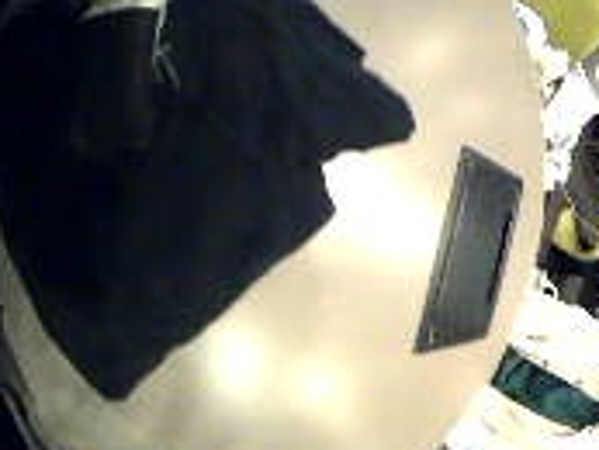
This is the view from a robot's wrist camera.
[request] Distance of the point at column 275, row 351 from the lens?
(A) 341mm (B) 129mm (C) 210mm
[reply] (C) 210mm
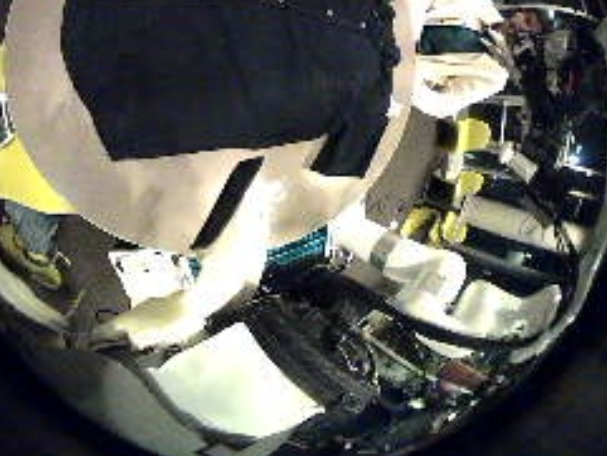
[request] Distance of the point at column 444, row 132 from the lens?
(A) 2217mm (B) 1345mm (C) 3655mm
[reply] (A) 2217mm
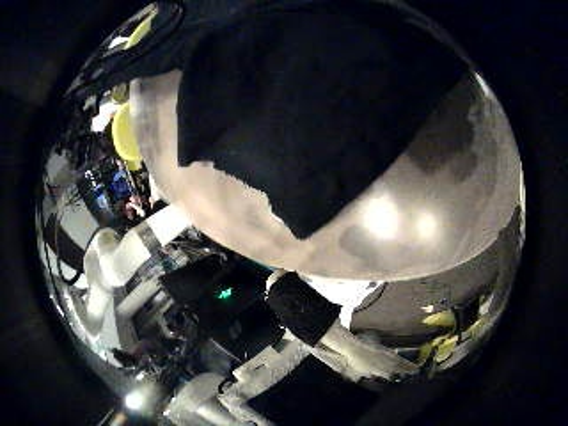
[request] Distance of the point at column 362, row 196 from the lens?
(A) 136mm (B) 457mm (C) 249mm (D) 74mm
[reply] (D) 74mm
